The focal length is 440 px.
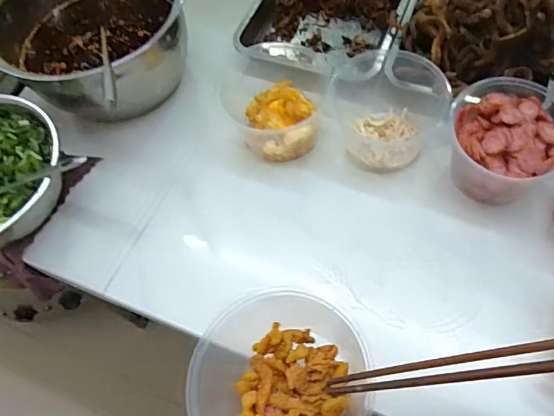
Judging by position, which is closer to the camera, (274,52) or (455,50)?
(455,50)

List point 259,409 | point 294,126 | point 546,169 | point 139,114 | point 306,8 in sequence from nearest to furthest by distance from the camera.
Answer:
point 259,409 → point 546,169 → point 294,126 → point 139,114 → point 306,8

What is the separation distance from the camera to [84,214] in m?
0.71

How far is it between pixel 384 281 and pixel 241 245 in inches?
8.63

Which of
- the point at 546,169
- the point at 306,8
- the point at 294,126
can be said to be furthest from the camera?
the point at 306,8

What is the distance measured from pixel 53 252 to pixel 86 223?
61 mm

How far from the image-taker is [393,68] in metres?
0.70

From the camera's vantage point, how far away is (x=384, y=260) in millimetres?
614

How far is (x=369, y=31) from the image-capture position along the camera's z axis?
0.81 meters

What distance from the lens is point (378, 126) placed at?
2.274ft

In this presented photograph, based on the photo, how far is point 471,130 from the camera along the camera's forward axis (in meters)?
0.60

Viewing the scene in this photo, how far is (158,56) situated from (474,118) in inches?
19.32

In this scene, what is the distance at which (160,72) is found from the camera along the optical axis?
743 mm

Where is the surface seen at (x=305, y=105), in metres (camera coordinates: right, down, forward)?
(0.048, -0.162, 0.700)

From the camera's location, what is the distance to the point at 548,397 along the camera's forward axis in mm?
534

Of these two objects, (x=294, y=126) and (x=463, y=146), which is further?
(x=294, y=126)

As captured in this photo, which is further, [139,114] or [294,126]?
[139,114]

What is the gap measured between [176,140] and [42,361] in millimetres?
1009

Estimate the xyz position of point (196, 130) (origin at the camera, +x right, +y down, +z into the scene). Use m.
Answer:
(-0.127, -0.126, 0.739)

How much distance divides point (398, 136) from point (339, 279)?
9.60 inches

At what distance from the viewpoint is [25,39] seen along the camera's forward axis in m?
0.79

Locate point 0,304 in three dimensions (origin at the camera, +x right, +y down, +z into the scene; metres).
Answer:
(-0.747, 0.266, 1.290)

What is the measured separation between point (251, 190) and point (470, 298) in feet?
1.17
